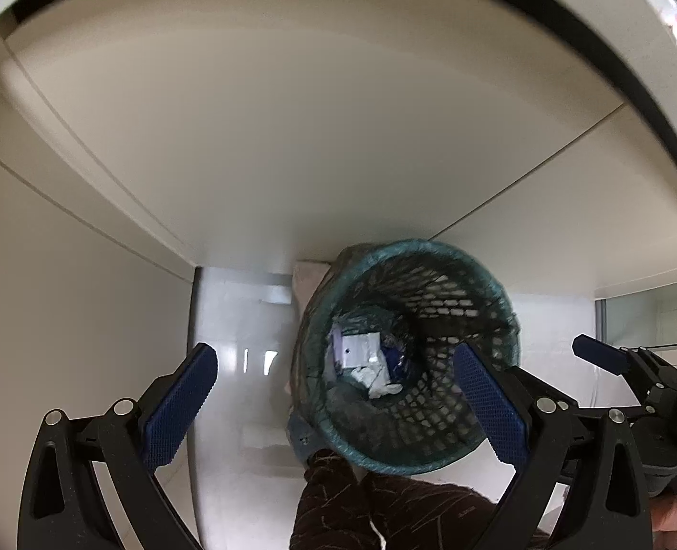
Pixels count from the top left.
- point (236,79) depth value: 13.0 cm
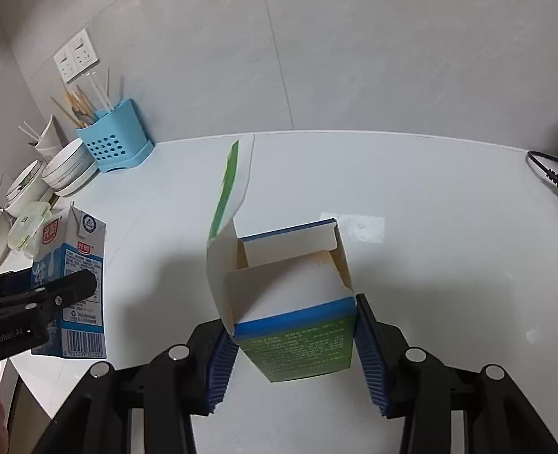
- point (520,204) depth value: 24.8 cm
